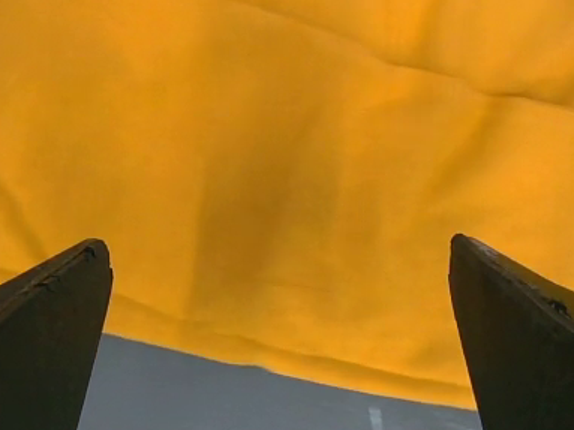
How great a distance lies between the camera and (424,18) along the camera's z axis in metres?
0.209

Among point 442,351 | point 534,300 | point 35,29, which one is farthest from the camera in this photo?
point 442,351

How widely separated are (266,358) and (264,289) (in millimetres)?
25

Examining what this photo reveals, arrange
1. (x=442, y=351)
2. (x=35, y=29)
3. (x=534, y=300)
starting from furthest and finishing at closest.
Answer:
(x=442, y=351) > (x=35, y=29) > (x=534, y=300)

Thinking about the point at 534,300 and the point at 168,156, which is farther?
the point at 168,156

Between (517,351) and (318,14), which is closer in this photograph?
(517,351)

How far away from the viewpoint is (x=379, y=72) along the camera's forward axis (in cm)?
20.9

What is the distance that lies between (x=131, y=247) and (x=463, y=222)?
12.0cm

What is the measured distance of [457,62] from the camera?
0.696 feet

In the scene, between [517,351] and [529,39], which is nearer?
[517,351]

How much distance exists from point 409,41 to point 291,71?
4.5cm

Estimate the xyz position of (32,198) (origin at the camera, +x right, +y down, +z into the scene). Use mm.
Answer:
(-89, -6, 201)

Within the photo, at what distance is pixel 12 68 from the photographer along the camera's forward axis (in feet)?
0.644

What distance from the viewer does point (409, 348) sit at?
217mm

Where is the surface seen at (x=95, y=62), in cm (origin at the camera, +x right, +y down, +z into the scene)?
(-6.7, -5.3, 19.9)

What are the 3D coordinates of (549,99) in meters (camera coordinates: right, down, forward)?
(0.097, -0.043, 0.216)

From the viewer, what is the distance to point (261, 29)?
0.203m

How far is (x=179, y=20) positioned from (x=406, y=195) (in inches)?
4.03

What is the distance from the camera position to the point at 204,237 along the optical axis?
0.208 meters

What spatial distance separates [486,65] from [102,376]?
180 millimetres

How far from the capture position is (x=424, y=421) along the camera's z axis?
0.740 ft

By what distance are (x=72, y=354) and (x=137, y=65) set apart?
0.367ft

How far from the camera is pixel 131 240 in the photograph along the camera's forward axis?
206mm
